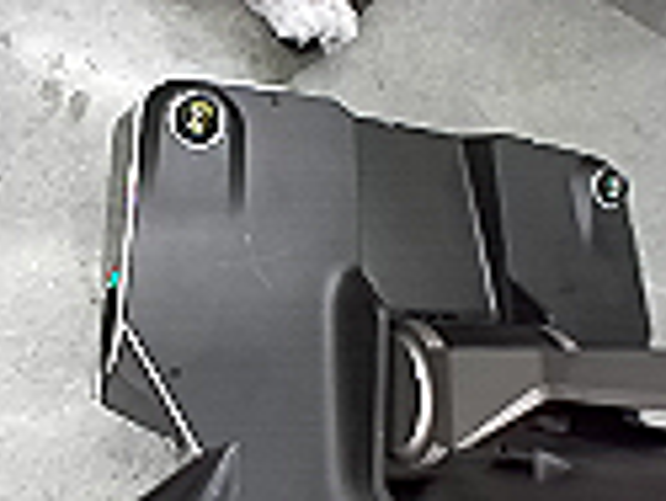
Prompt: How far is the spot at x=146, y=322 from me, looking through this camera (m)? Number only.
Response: 0.412

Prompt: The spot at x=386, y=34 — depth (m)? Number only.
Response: 0.930

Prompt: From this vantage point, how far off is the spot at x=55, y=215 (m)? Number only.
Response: 0.673

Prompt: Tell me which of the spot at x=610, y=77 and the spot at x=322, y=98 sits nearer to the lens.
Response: spot at x=322, y=98

